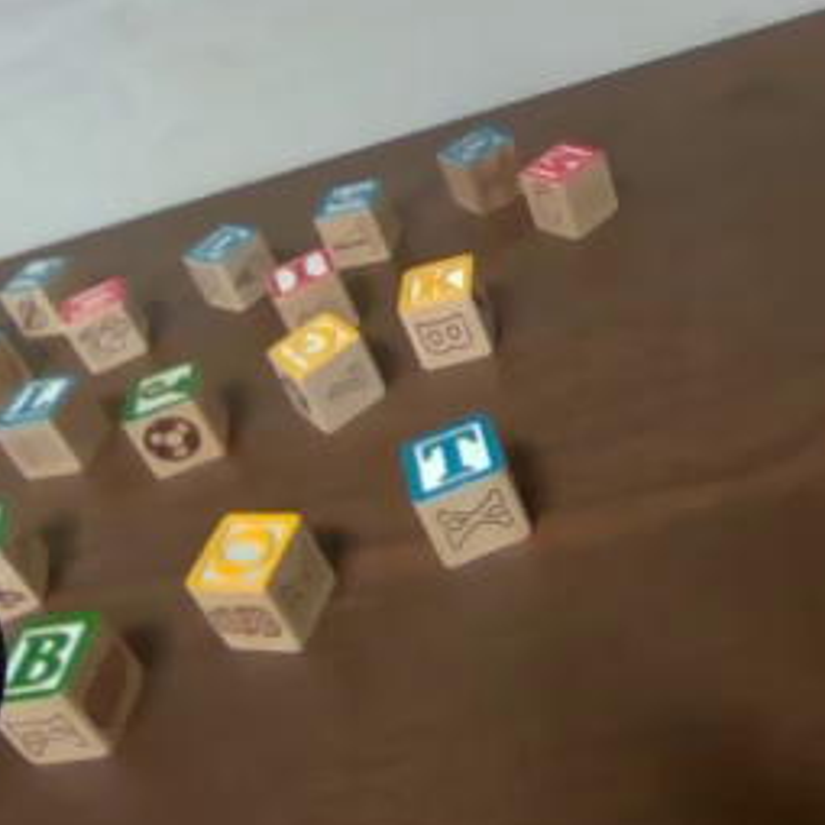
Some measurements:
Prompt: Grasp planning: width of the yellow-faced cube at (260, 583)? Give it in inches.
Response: Approx. 1.6 in

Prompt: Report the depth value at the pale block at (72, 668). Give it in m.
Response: Approx. 0.303 m

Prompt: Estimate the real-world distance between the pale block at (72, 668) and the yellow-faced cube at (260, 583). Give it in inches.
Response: Approx. 2.3 in

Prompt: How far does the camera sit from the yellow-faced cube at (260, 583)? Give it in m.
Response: Approx. 0.308 m

